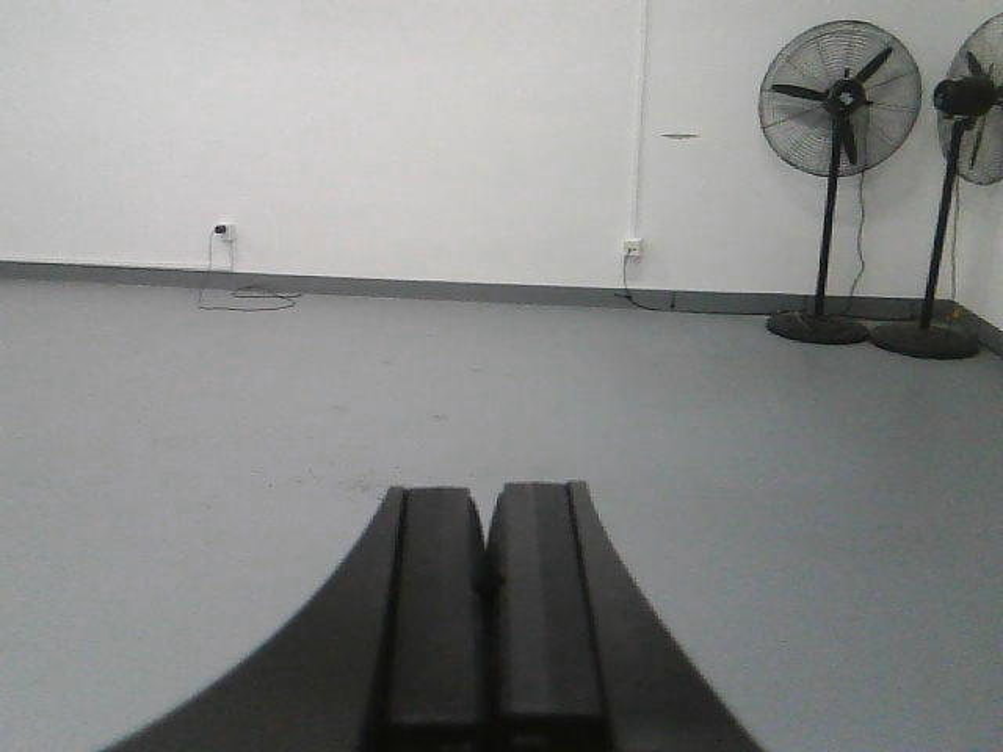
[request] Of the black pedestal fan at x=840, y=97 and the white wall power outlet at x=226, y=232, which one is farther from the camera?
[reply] white wall power outlet
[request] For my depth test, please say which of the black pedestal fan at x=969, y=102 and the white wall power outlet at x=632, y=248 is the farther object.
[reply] white wall power outlet
